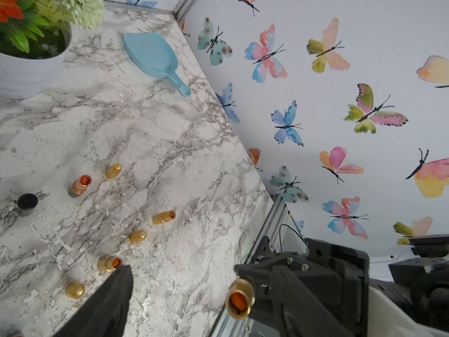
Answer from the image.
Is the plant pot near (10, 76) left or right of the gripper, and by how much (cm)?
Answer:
Best guess: 23.7 centimetres left.
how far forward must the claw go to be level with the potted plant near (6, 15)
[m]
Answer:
Looks like 0.181 metres.
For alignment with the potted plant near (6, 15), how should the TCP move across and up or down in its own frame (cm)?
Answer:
Shift 19.5 centimetres left and 11.5 centimetres up.
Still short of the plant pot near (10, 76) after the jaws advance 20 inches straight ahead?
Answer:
no
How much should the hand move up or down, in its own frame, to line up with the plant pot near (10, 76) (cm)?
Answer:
Shift 5.8 centimetres up.
